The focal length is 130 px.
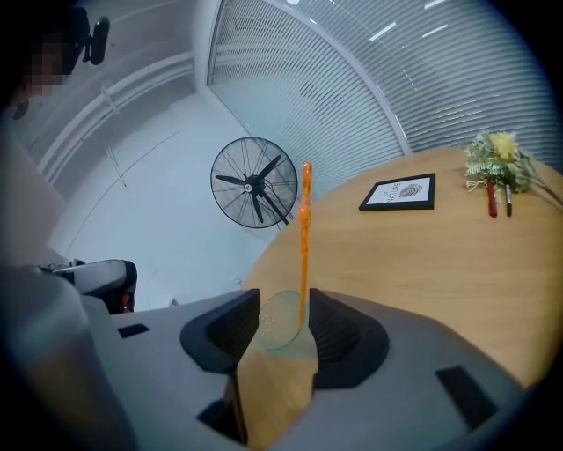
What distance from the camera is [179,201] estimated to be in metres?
1.150

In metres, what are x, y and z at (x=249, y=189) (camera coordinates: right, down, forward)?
(-0.263, -0.264, 1.031)

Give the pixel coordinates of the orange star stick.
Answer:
(305, 237)

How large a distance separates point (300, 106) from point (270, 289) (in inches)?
39.81

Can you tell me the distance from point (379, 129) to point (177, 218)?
173.5cm

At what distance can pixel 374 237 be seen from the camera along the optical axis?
26.5 cm

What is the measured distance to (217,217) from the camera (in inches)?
51.50

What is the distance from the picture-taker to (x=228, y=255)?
1.349 m

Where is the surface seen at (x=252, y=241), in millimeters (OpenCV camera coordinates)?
(-330, 215, 1463)

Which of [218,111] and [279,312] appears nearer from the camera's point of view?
[279,312]

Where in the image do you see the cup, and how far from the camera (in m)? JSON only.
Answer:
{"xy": [279, 324], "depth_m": 0.227}

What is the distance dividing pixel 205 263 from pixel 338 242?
1374 millimetres

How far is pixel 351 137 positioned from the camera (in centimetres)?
64.0

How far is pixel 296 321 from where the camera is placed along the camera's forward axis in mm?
213

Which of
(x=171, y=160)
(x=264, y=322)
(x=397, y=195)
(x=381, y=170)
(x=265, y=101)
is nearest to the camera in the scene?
(x=264, y=322)

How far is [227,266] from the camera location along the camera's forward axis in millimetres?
1343

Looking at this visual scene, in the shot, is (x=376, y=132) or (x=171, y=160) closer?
(x=376, y=132)

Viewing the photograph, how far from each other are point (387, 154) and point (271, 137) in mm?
930

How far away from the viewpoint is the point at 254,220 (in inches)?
46.74
